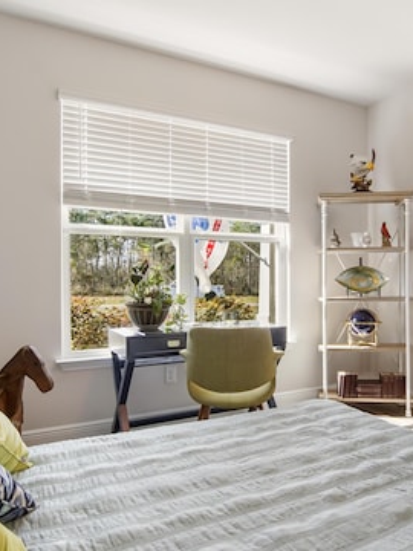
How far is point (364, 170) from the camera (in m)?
4.043
